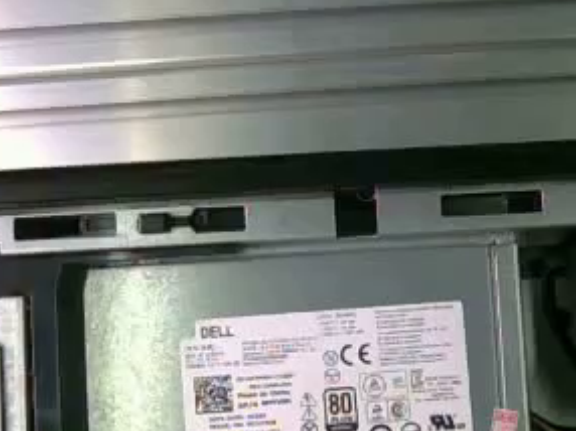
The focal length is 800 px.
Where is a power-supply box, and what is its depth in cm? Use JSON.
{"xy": [289, 280], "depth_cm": 21.7}
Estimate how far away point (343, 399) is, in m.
0.216
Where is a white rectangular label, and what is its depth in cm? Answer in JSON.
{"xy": [327, 393], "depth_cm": 21.6}
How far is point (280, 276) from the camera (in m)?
0.217
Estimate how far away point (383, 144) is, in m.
0.382
